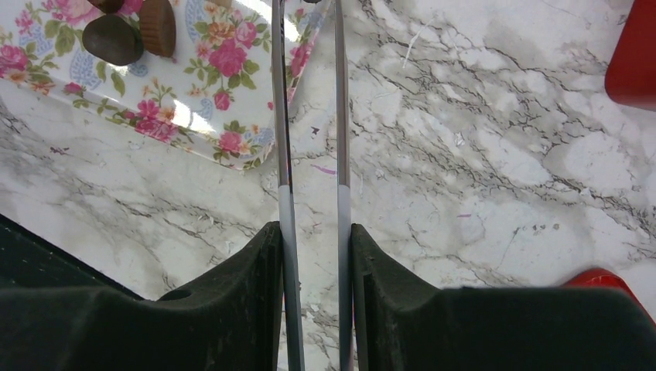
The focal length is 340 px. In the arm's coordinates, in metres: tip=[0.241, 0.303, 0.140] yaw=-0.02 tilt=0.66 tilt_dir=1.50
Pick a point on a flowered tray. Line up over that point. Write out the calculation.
Flowered tray: at (192, 98)
Where the gripper would land: (318, 177)
Gap right in the image ≈ -0.093 m
Gap up in the image ≈ 0.062 m
Image right, in the arm's axes = (cos(yaw), sin(yaw)) = (cos(-0.02), sin(-0.02)) = (1.000, -0.020)
Image up, in the arm's axes = (-sin(yaw), cos(yaw)) = (0.020, 1.000)
Move = gap right × image right + gap up × image up = -0.093 × (1.000, -0.020) + 0.062 × (0.020, 1.000) = (-0.092, 0.064) m
Goal = tip + move = (0.241, 0.303) + (-0.092, 0.064) = (0.149, 0.367) m
Distance to move = √((-0.092)² + 0.064²) = 0.112 m
Lined up before moving (within 0.02 m)? 0.112 ≥ 0.02, so no
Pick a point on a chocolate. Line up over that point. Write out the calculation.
Chocolate: at (162, 27)
Where the gripper would land: (318, 177)
Gap right in the image ≈ -0.101 m
Gap up in the image ≈ 0.107 m
Image right, in the arm's axes = (cos(yaw), sin(yaw)) = (cos(-0.02), sin(-0.02)) = (1.000, -0.020)
Image up, in the arm's axes = (-sin(yaw), cos(yaw)) = (0.020, 1.000)
Move = gap right × image right + gap up × image up = -0.101 × (1.000, -0.020) + 0.107 × (0.020, 1.000) = (-0.099, 0.109) m
Goal = tip + move = (0.241, 0.303) + (-0.099, 0.109) = (0.142, 0.412) m
Distance to move = √((-0.099)² + 0.109²) = 0.147 m
Lined up before moving (within 0.02 m)? 0.147 ≥ 0.02, so no
